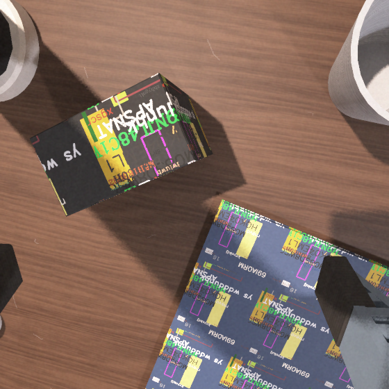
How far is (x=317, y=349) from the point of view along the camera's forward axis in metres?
0.267

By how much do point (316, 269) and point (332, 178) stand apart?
73 millimetres

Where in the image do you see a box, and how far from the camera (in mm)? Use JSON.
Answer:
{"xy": [121, 143], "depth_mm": 181}

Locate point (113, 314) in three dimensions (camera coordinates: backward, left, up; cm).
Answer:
(-30.4, 7.7, -11.3)

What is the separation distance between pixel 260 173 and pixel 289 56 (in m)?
0.091

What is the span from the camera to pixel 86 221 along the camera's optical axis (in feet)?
0.960

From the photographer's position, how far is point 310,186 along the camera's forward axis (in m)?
0.256

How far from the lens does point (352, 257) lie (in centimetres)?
25.0

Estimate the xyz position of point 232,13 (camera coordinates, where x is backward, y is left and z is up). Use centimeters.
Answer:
(-24.5, -2.9, 13.7)

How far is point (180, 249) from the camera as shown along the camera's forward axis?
0.927 ft

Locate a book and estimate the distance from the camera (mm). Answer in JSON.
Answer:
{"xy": [256, 310], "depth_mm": 270}

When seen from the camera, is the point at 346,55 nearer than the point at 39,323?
Yes

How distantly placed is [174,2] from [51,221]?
215mm

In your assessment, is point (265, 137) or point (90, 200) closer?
point (90, 200)

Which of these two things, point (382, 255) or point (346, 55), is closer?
point (346, 55)

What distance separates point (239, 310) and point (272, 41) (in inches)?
8.49

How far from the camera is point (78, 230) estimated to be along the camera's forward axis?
0.969 feet

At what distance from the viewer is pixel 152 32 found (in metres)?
0.256

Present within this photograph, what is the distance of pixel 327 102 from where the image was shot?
245 mm
